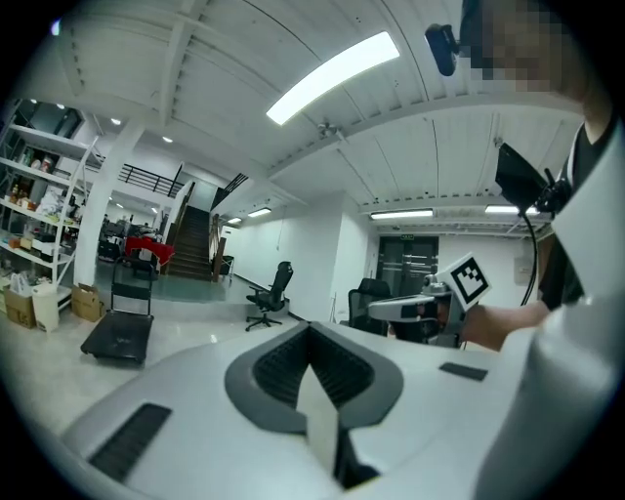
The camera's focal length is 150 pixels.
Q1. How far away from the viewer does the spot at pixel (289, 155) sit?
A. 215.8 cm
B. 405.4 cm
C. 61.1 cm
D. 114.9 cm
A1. A.

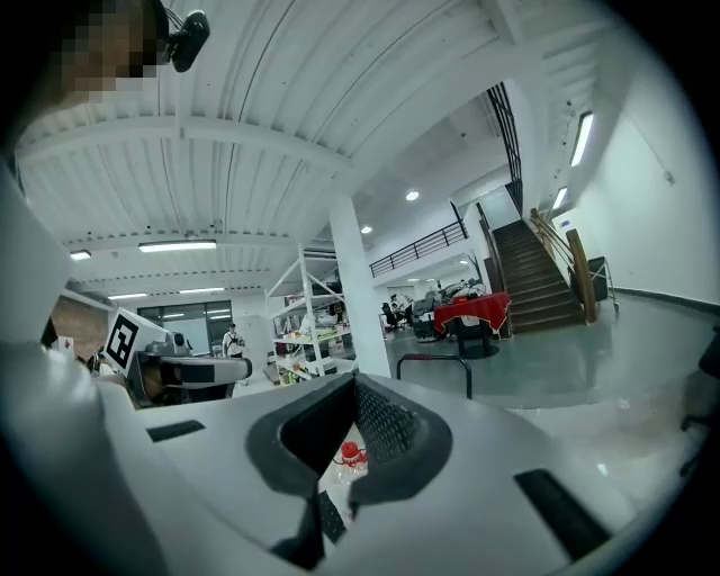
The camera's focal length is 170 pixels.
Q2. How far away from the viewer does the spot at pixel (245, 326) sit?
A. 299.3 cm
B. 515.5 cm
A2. B.

